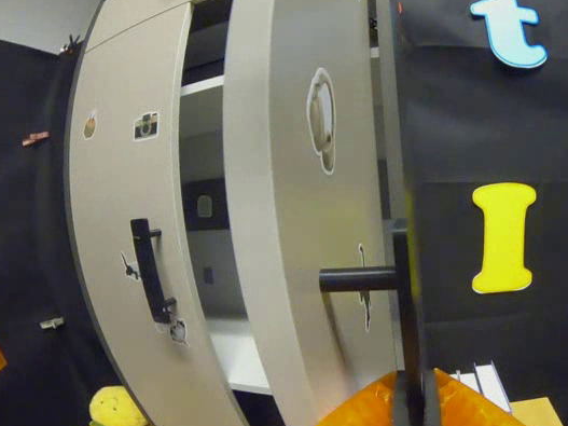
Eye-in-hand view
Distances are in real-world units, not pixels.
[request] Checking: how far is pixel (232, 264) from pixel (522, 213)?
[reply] about 60.2 cm
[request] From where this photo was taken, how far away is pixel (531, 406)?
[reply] about 43.3 cm
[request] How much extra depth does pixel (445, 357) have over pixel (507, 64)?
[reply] about 14.1 cm
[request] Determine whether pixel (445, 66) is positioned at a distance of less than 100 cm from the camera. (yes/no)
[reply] yes
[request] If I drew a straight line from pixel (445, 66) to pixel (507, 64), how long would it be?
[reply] about 13.6 cm
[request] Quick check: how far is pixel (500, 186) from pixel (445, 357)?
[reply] about 47.5 cm
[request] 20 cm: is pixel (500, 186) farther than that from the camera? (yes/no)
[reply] yes
